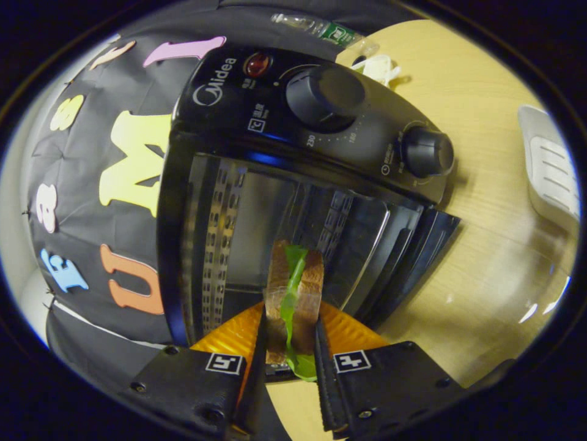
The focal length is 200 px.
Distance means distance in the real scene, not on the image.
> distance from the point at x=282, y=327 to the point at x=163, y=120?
My estimate is 57.5 cm.
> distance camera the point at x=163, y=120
36.7 cm.
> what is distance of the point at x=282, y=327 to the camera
It's 9.8 cm away.
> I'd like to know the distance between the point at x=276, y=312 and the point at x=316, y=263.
Somewhere around 4.2 cm.
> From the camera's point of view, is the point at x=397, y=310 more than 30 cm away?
No.
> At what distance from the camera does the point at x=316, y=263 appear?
11.6 cm from the camera.
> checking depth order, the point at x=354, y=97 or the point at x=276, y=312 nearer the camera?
The point at x=354, y=97 is the nearer one.
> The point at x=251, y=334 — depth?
Roughly 8.7 cm from the viewpoint.
